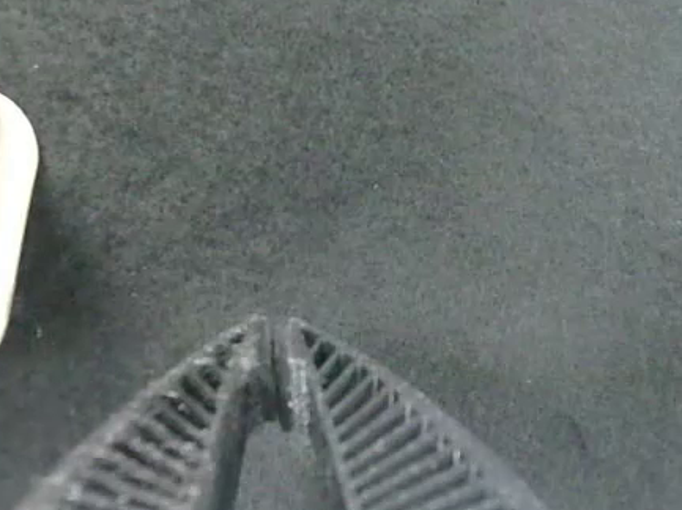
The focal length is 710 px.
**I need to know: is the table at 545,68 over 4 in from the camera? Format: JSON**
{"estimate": true}

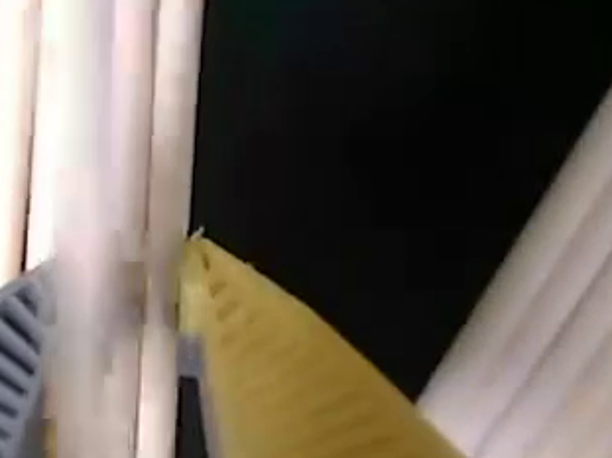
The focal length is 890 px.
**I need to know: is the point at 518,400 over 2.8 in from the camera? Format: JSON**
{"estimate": true}

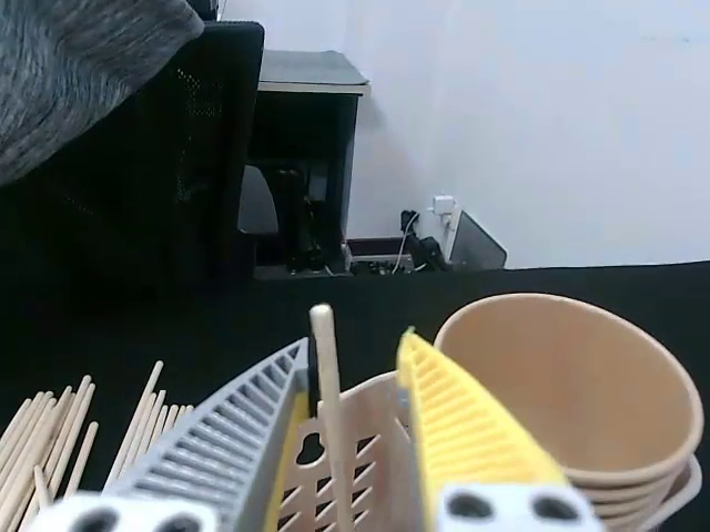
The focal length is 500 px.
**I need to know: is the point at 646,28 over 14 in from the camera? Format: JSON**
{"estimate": true}

